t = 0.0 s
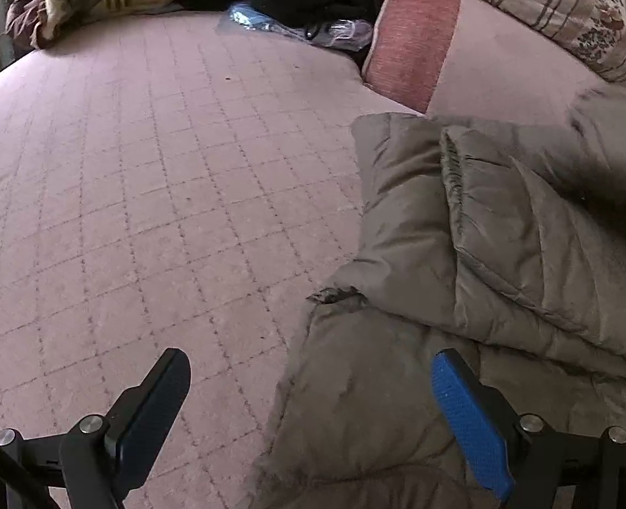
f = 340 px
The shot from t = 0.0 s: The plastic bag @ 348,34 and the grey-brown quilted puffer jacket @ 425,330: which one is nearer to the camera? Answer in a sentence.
Pretty sure it's the grey-brown quilted puffer jacket.
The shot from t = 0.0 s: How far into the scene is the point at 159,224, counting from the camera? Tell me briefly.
Depth: 8.3 in.
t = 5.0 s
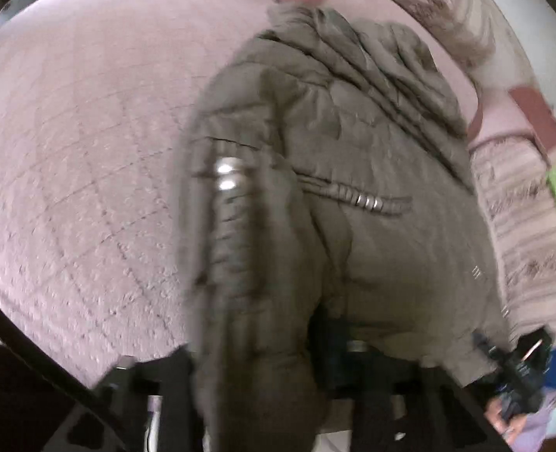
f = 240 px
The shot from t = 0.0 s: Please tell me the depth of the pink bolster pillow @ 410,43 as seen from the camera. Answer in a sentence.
The camera is 16.5 in from the pink bolster pillow @ 410,43.
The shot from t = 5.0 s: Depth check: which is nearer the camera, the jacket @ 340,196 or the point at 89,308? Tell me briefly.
The point at 89,308, by the look of it.
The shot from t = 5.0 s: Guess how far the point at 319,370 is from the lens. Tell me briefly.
Estimated at 3.0 in.
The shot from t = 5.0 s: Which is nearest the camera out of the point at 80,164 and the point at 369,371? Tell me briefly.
The point at 369,371, it seems.
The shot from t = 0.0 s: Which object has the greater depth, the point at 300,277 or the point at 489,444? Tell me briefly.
the point at 300,277
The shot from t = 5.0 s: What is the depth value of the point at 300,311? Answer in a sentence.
It's about 3.5 in away.
